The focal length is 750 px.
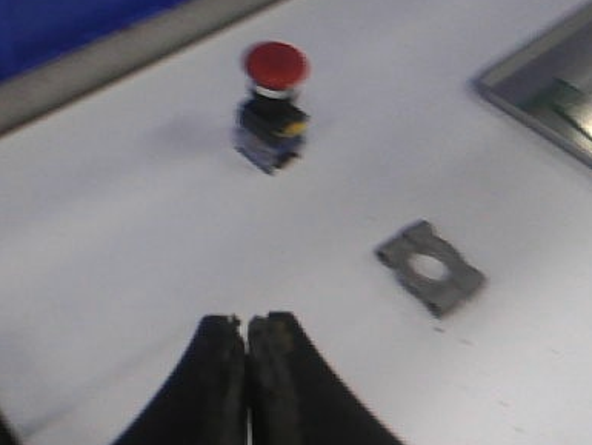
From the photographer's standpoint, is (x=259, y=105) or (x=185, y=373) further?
(x=259, y=105)

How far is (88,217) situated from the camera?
447 millimetres

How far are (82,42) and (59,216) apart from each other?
12.8 cm

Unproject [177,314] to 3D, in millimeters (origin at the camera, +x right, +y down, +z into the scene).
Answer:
(-65, 50, 411)

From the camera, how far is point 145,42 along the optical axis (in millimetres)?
526

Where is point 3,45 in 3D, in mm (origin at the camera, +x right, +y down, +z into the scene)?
(-177, -107, 444)

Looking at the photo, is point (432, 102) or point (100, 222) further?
point (432, 102)

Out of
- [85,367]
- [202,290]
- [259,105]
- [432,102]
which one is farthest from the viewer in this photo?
[432,102]

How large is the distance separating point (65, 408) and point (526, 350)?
0.802 ft

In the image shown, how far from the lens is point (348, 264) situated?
446 millimetres

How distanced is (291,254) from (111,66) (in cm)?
19.3

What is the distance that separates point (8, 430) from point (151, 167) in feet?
0.608

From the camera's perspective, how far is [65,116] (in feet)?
1.632

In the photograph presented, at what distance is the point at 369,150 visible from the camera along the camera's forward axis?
511mm

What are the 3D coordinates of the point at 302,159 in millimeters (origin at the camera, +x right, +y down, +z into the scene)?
(4, -42, 497)

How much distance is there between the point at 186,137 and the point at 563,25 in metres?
0.326

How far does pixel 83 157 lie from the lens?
476mm

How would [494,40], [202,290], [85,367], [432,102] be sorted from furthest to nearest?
[494,40], [432,102], [202,290], [85,367]

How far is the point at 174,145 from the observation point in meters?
0.492

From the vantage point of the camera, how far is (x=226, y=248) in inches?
17.46

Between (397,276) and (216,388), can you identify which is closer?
(216,388)

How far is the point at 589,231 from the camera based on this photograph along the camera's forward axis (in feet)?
1.589

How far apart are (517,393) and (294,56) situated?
0.222 meters
